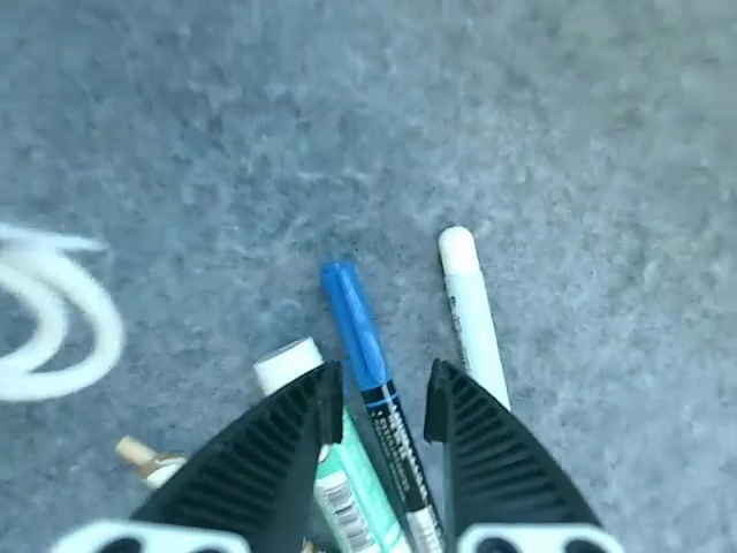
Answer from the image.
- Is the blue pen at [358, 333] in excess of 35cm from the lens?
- no
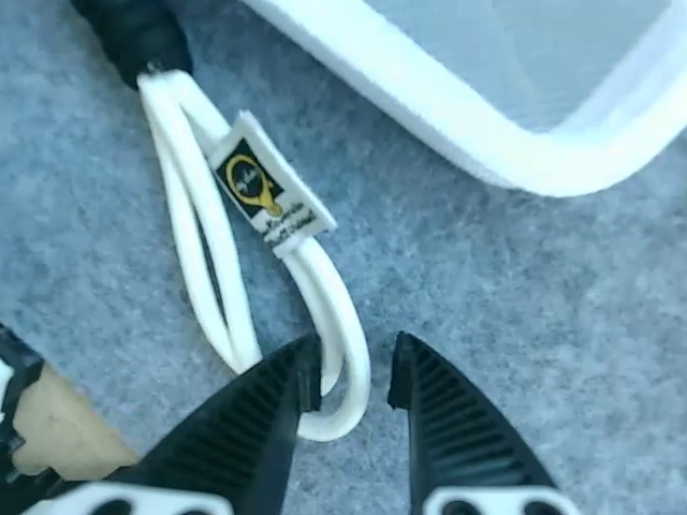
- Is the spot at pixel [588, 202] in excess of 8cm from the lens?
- yes
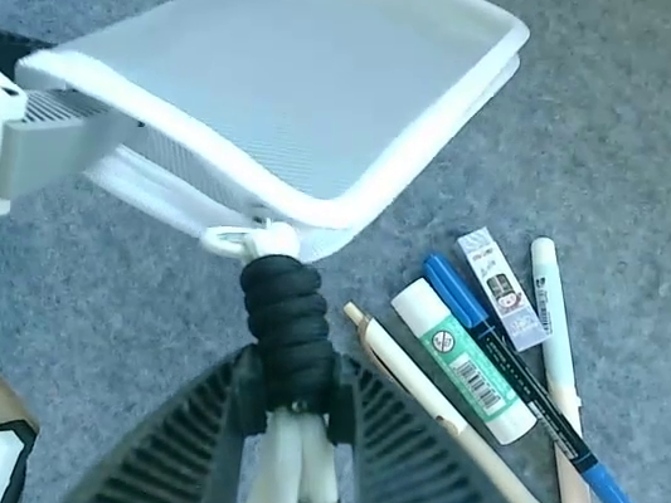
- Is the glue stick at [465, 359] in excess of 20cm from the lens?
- yes
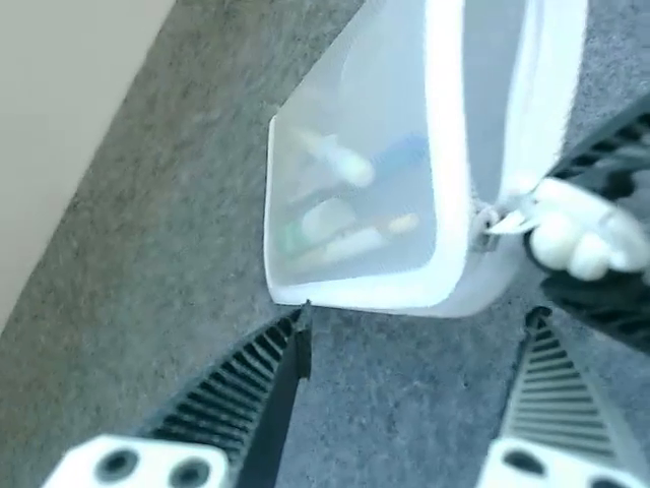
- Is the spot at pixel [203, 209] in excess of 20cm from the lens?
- yes
